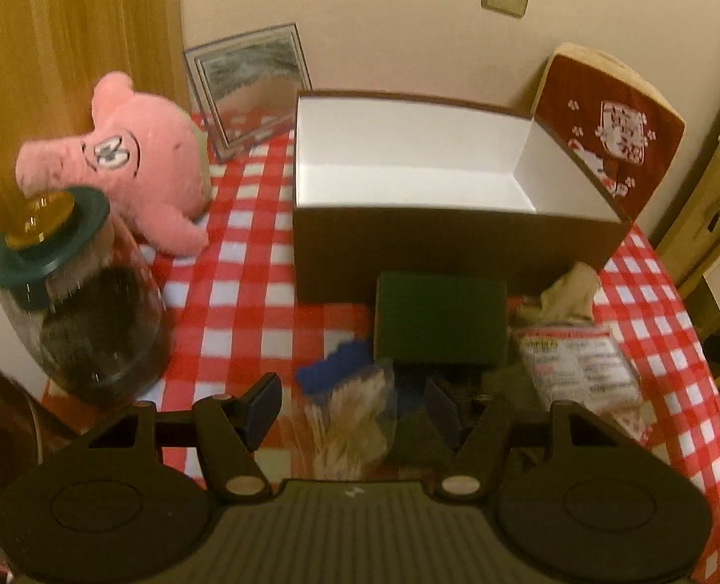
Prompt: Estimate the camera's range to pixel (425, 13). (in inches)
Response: 19.0 inches

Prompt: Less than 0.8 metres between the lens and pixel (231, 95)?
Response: yes

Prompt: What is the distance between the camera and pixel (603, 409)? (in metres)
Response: 0.256 metres

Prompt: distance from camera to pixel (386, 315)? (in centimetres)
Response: 28.1 centimetres

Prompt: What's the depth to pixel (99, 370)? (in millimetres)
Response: 206 millimetres

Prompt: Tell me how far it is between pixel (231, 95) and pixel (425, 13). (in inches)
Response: 13.9 inches

